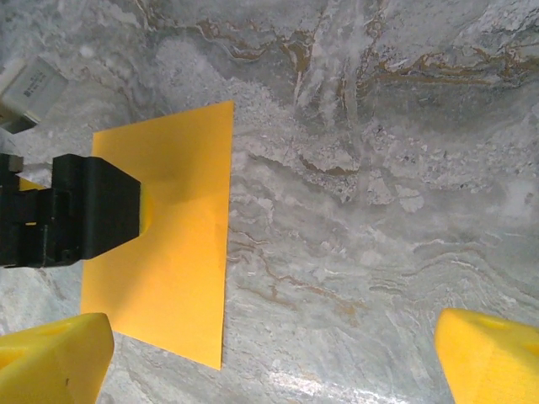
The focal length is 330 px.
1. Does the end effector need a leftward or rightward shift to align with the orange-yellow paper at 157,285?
Left
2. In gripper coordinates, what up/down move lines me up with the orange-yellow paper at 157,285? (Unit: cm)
Down 11.0 cm
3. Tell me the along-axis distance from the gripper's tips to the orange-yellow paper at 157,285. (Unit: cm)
15.2 cm
